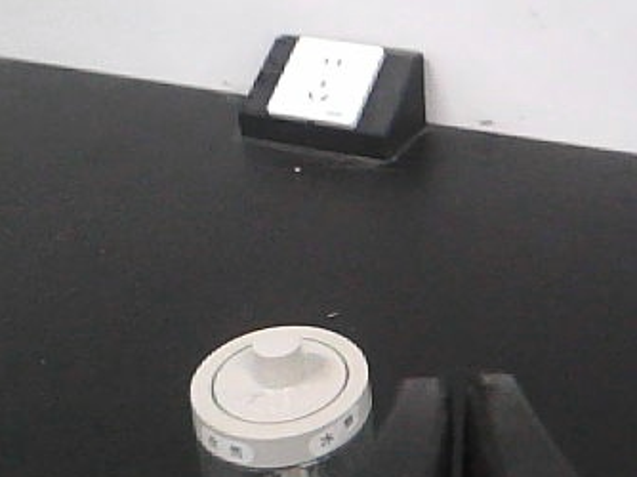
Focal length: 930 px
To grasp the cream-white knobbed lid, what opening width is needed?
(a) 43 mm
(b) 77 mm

(b)

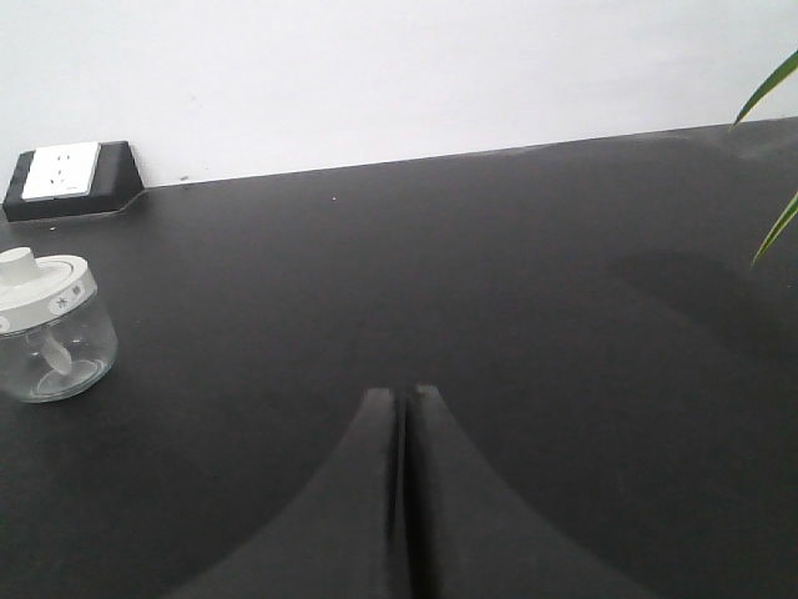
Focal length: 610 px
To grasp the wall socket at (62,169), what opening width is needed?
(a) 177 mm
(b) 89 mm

(b)

